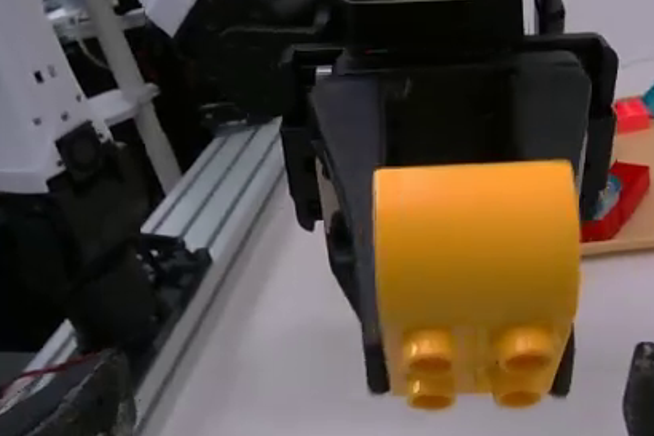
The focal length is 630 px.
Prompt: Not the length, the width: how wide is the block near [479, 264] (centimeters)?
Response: Around 3.1 centimeters

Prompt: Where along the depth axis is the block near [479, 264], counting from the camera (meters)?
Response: Around 0.095 meters

